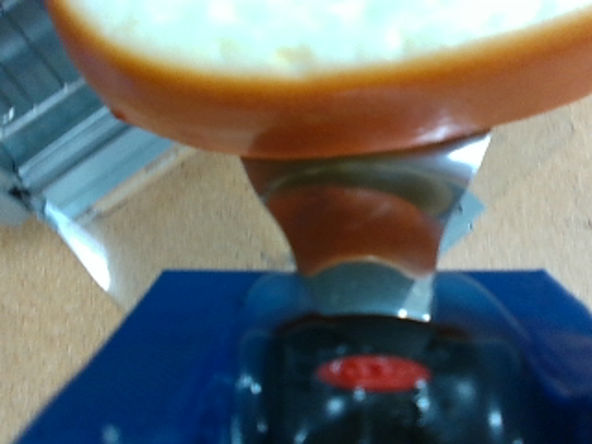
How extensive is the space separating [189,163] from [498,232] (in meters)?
0.225

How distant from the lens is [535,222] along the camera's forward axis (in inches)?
15.52

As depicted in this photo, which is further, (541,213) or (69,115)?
(541,213)

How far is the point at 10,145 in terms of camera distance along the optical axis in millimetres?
331

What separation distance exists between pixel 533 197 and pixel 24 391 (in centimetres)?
37.0

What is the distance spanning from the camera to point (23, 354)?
0.384 m

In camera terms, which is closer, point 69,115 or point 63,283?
point 69,115

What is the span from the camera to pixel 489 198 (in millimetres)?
399

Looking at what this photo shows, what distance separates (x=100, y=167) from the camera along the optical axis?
340 mm

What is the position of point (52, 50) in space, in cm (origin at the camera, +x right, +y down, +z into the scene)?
(-13.0, -8.7, 29.3)

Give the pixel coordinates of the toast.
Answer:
[306, 84]

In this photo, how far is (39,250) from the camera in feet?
1.315

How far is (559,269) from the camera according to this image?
0.386 meters

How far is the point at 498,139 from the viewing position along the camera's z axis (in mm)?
410

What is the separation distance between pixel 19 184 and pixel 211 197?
0.415 ft

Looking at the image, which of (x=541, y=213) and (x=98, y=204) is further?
(x=541, y=213)

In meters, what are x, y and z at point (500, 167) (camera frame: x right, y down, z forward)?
(0.139, -0.038, 0.405)

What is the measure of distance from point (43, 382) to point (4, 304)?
61mm
